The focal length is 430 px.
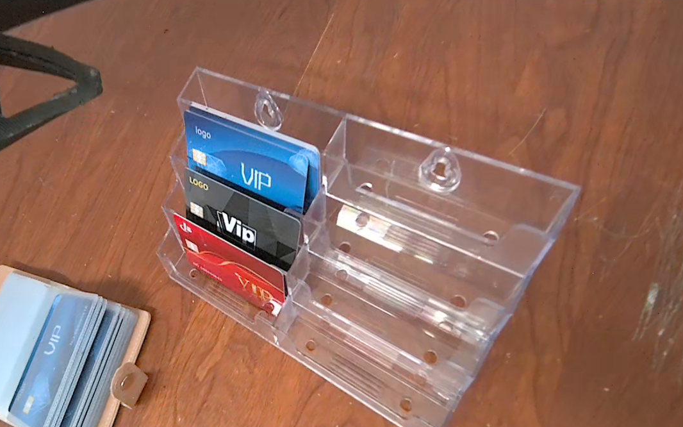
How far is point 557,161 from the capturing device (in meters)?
0.321

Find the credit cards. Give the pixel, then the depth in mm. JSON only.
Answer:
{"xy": [48, 366], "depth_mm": 251}

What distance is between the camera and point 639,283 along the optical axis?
0.284 m

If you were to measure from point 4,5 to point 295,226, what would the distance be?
0.159m

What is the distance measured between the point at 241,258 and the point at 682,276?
0.233 m

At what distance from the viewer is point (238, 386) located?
266mm

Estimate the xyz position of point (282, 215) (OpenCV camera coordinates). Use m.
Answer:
(-0.034, 0.001, 0.239)

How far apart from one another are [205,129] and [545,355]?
22.1 centimetres

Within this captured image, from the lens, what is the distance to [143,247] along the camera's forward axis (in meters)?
0.316

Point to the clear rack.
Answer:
(421, 253)

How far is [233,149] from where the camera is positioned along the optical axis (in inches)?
9.62

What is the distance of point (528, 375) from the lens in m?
0.264

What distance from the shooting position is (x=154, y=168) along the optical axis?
35.0 cm

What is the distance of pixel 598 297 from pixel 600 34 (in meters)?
0.174

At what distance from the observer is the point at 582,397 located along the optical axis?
259 mm

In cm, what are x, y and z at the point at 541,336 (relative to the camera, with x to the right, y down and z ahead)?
(10.4, 6.5, 27.3)

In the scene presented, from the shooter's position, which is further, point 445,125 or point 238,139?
point 445,125

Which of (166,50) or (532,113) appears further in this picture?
(166,50)

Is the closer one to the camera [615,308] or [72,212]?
[615,308]
